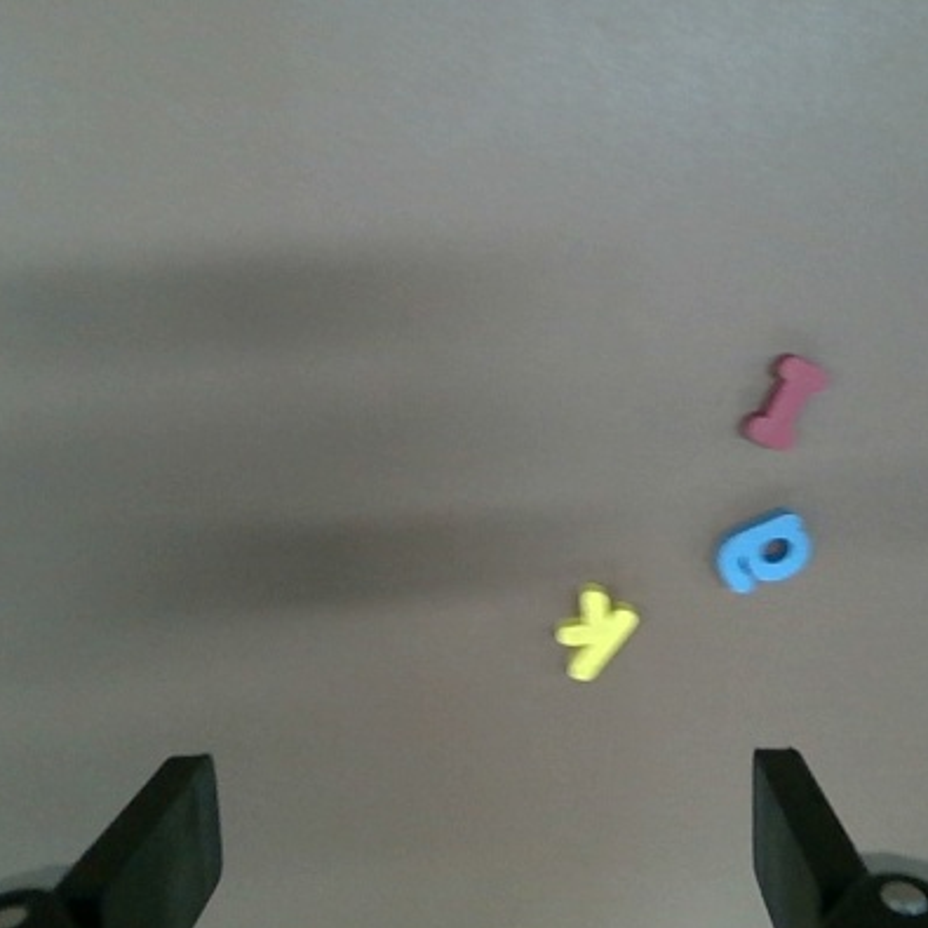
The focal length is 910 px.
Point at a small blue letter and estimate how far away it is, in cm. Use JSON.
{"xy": [762, 553], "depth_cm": 33.1}
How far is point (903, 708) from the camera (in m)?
0.360
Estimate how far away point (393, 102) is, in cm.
28.2
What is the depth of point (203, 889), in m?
0.139
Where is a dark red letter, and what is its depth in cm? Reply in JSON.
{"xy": [785, 400], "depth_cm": 31.2}
